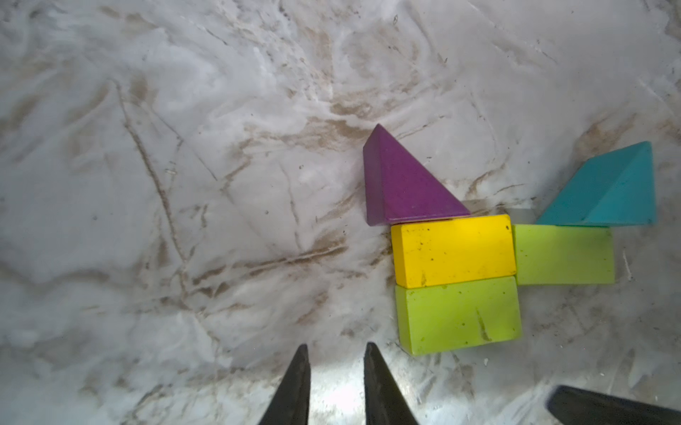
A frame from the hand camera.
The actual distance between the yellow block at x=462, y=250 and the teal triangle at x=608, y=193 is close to 0.08 m.
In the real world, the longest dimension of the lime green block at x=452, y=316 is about 0.06 m.
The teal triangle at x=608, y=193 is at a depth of 0.12 m.
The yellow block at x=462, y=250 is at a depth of 0.12 m.
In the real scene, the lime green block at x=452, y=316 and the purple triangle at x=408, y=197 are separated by 0.06 m, point to point.
